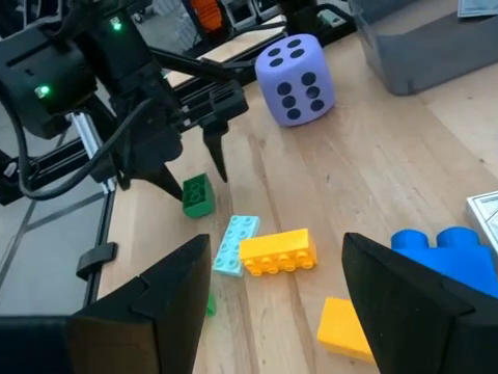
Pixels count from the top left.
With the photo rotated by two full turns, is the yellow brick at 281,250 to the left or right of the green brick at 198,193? Right.
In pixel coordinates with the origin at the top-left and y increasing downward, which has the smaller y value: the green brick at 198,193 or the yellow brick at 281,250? The green brick.
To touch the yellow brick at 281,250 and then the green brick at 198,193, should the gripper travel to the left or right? Left.
